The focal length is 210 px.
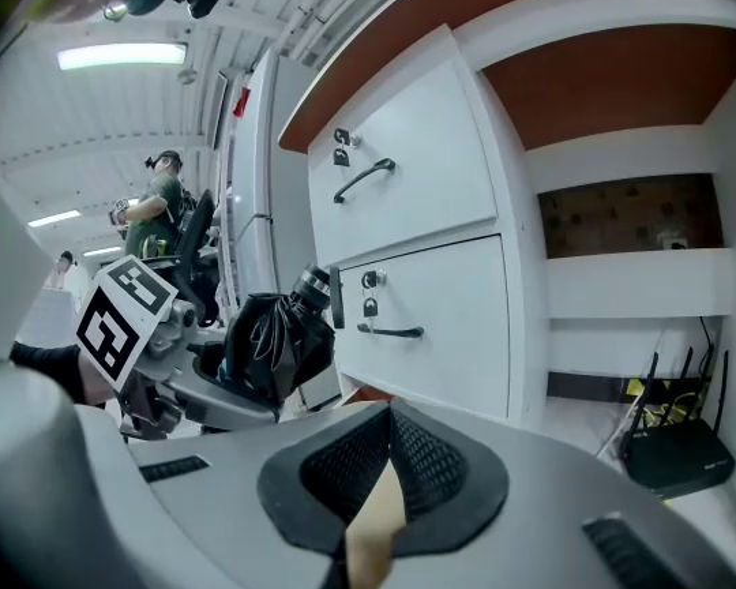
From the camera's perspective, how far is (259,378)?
157mm

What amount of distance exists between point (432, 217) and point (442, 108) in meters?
0.111

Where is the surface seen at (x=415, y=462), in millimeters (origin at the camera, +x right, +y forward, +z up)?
(20, 76, -76)

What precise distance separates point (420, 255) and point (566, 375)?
0.630 metres

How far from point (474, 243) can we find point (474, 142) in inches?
3.47

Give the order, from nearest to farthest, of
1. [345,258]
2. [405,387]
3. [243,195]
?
[405,387] → [345,258] → [243,195]

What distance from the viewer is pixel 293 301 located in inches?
7.14

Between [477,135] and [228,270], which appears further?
[228,270]

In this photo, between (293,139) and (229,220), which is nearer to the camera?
(293,139)

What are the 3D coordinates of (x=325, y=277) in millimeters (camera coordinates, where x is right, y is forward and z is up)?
(-39, 186, 15)

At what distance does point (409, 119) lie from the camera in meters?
0.178

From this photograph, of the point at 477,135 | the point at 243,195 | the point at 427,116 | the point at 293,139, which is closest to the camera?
the point at 477,135

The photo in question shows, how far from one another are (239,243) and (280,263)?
11.88 inches

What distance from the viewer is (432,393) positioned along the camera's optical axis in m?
0.221

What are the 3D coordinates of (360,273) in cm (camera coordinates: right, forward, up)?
(-1.1, 29.2, 3.0)

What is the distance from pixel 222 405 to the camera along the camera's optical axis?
134 millimetres

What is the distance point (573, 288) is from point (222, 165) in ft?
5.188

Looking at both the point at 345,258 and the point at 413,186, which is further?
the point at 345,258

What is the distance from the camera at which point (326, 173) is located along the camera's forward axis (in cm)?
31.1

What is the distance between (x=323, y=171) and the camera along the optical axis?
318 millimetres

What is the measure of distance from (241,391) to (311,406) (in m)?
0.590

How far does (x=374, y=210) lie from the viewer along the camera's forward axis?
9.41 inches

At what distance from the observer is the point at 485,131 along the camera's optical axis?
12.8cm
